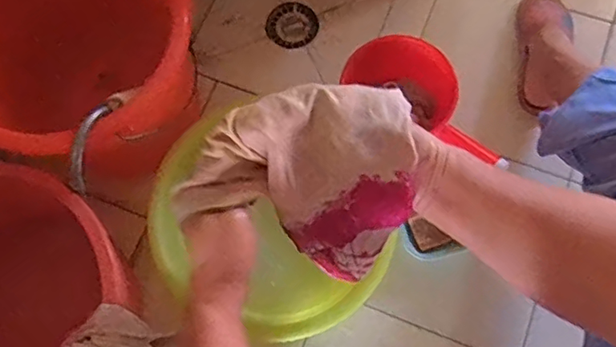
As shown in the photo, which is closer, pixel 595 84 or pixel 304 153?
pixel 304 153

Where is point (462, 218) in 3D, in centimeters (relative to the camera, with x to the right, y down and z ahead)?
(11.6, 3.3, 40.3)

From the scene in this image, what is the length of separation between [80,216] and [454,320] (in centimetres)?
53.8

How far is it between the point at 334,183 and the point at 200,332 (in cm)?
13.9

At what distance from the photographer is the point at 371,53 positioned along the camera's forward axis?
0.839 m

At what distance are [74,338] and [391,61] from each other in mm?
586

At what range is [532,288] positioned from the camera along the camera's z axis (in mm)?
389

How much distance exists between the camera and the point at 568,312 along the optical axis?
37.9 centimetres

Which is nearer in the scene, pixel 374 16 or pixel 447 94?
pixel 447 94

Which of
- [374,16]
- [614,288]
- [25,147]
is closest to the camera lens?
[614,288]

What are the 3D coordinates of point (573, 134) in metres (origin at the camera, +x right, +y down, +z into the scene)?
(0.321, -0.047, 0.648)

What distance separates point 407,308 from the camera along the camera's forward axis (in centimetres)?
80.3

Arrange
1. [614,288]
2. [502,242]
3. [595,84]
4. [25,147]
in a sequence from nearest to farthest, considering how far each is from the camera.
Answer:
[614,288] < [502,242] < [25,147] < [595,84]

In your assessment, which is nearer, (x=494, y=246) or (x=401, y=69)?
(x=494, y=246)

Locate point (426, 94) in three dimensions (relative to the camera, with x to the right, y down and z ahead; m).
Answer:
(0.186, -0.124, 0.847)

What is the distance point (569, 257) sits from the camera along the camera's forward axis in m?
0.363

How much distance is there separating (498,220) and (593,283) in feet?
0.237

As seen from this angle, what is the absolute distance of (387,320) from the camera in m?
0.802

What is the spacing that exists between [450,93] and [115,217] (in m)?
0.565

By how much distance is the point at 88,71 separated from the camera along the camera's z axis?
84.9 cm

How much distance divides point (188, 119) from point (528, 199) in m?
0.584

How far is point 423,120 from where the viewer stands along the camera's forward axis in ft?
2.790

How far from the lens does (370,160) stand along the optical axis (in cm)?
38.6
